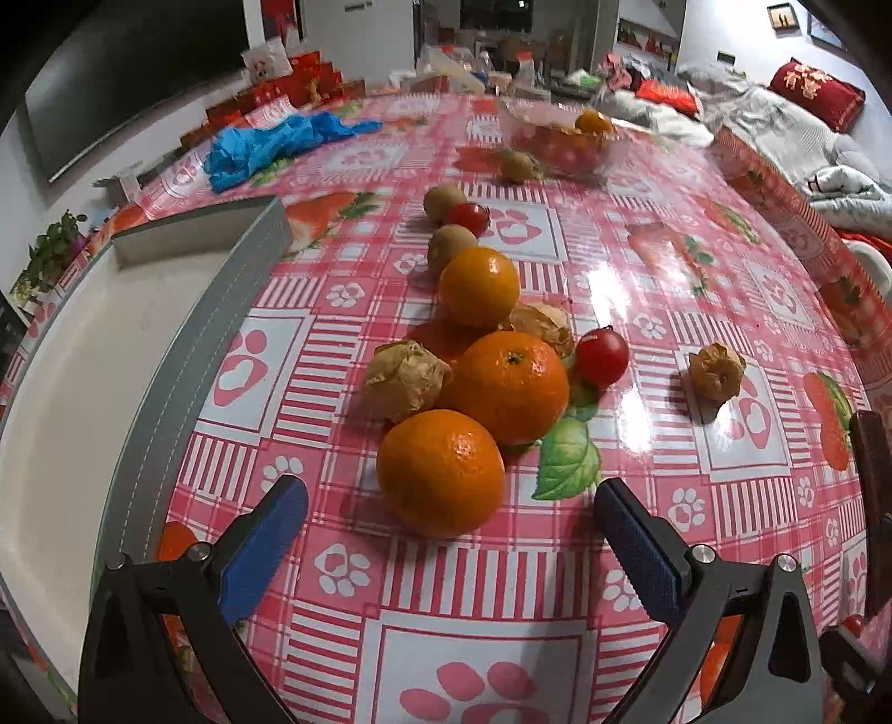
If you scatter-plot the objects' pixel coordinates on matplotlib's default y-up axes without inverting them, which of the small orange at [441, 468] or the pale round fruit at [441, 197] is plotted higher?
the small orange
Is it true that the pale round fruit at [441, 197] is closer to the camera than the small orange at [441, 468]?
no
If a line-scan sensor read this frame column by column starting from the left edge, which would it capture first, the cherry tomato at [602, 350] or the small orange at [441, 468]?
the small orange
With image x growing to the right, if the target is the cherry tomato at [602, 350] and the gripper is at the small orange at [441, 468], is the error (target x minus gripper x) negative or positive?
positive
